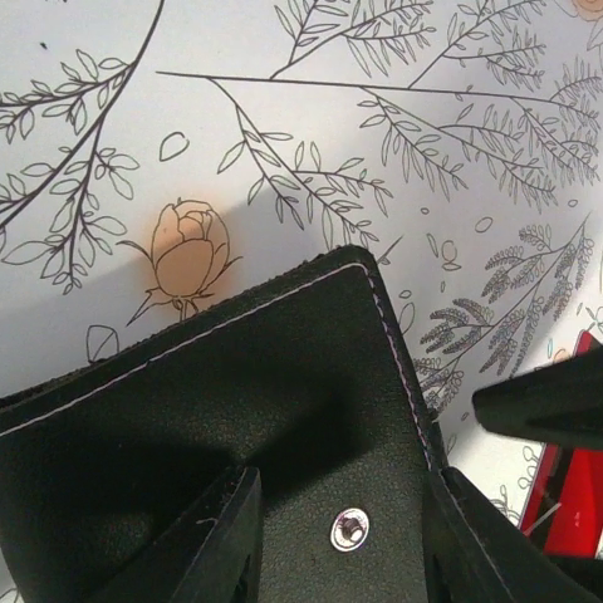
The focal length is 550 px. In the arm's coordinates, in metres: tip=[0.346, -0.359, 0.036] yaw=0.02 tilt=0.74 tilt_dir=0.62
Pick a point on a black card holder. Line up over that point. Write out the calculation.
Black card holder: at (270, 386)
Going straight down, the gripper lands at: (316, 481)
Offset right in the image ≈ -0.010 m
Offset up in the image ≈ 0.019 m
Image right, in the arm's axes = (cos(yaw), sin(yaw)) = (cos(0.02), sin(0.02)) = (1.000, 0.020)
Image up, in the arm's axes = (-sin(yaw), cos(yaw)) = (-0.020, 1.000)
Move = offset right × image right + offset up × image up = -0.010 × (1.000, 0.020) + 0.019 × (-0.020, 1.000) = (-0.010, 0.019) m
Goal = tip + move = (0.346, -0.359) + (-0.010, 0.019) = (0.336, -0.340) m
Length of the move = √((-0.010)² + 0.019²) = 0.021 m
Already lined up (within 0.02 m)? 0.021 ≥ 0.02, so no
